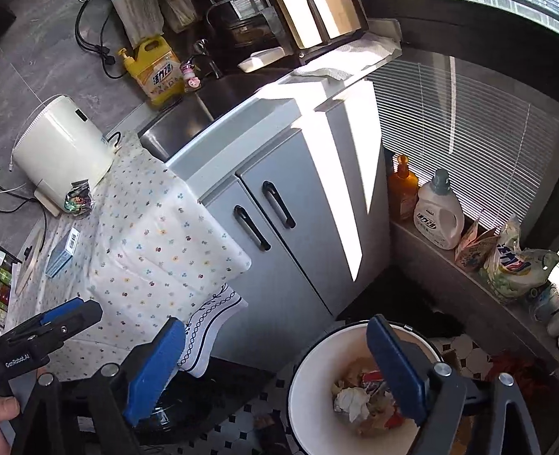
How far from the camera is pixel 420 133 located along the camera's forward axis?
57.8cm

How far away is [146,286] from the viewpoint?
331mm

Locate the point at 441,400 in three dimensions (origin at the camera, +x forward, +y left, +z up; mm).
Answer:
(50, -48, -49)

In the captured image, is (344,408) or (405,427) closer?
(405,427)

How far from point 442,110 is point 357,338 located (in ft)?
1.779

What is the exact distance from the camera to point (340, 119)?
0.430 metres

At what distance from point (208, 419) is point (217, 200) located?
975 mm

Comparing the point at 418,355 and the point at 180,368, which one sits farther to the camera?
the point at 180,368

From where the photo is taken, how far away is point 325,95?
36.9 cm

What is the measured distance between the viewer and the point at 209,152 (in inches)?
13.28

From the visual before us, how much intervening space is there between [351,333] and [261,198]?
26.3cm

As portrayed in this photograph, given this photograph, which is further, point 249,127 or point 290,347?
point 290,347

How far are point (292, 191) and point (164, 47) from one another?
60.7cm

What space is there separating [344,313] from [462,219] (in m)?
0.644

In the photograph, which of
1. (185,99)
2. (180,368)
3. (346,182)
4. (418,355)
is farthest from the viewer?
(185,99)

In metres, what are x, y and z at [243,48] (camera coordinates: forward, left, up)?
(0.492, 0.082, 0.428)

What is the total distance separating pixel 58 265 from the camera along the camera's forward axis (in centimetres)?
35.7

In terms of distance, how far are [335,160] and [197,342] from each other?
448 mm

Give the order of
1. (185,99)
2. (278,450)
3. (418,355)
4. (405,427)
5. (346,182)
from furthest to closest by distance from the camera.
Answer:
1. (278,450)
2. (185,99)
3. (346,182)
4. (405,427)
5. (418,355)

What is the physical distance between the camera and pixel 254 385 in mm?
870

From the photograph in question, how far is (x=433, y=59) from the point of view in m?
0.382

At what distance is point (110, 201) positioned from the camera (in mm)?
370

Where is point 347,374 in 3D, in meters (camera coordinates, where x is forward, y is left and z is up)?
(0.479, -0.152, -0.320)
